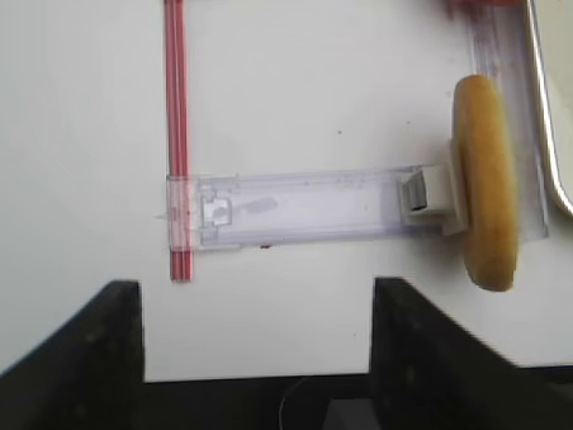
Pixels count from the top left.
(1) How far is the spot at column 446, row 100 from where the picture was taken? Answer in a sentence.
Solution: The spot at column 446, row 100 is at a depth of 336mm.
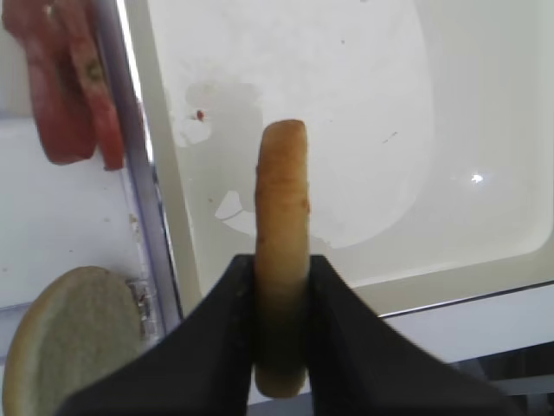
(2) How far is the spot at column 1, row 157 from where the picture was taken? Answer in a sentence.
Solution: The spot at column 1, row 157 is at a depth of 234mm.
